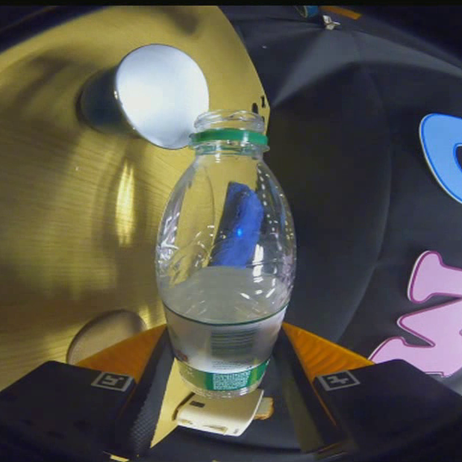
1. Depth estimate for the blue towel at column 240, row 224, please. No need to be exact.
Looks like 3 in.
